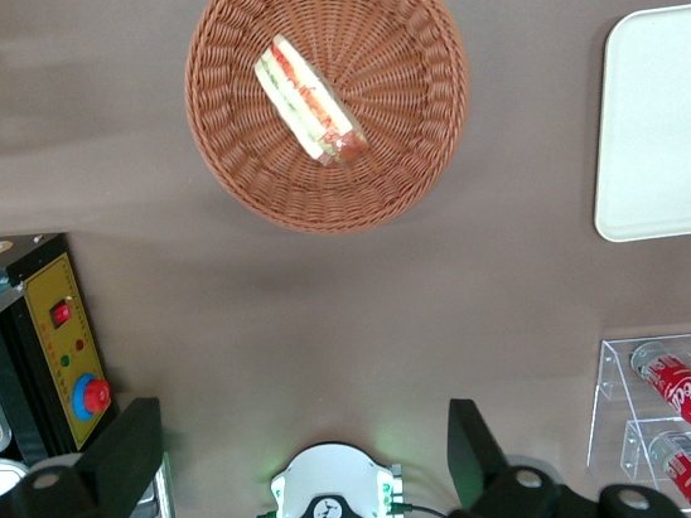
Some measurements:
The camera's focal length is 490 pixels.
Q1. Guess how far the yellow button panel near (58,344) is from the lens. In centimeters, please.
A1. 58.0 cm

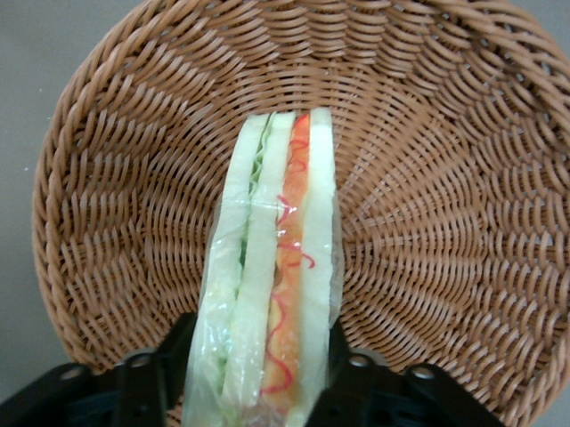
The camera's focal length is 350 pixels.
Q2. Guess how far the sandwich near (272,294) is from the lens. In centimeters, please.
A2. 12.7 cm

